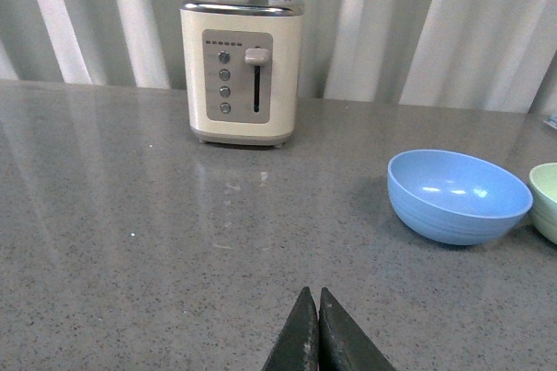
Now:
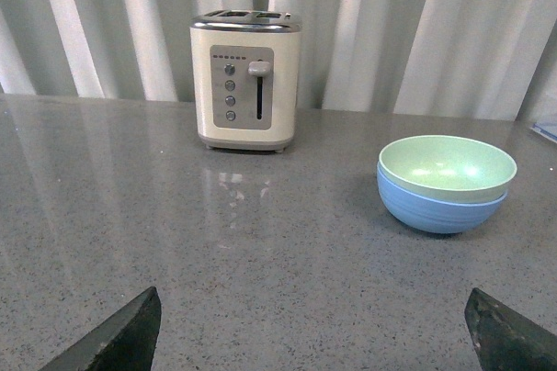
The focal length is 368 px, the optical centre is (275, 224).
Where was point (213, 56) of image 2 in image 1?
[206, 42]
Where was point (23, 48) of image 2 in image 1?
[2, 28]
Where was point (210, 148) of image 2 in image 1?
[204, 142]
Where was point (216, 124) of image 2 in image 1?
[209, 117]
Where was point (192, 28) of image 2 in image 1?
[182, 10]
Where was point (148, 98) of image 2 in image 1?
[138, 85]
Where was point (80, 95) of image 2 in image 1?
[66, 81]
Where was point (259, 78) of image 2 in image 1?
[257, 67]
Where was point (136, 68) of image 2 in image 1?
[125, 52]
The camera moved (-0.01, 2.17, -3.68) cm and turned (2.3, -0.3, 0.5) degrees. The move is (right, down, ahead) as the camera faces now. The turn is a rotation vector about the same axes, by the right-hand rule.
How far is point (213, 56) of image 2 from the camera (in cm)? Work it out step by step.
In image 1: (206, 42)
Lens distortion: small
Corrected for the turn = (206, 42) rotated by (-2.3, 0.3, -0.5) degrees = (208, 61)
Shift in x = 208 - 213 = -5 px, too small to triangulate
Depth ≈ 47.6 cm
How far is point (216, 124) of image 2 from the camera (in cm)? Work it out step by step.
In image 1: (209, 117)
Lens distortion: small
Corrected for the turn = (209, 117) rotated by (-2.3, 0.3, -0.5) degrees = (211, 133)
Shift in y = 133 - 124 = 9 px, too small to triangulate
Depth ≈ 52.6 cm
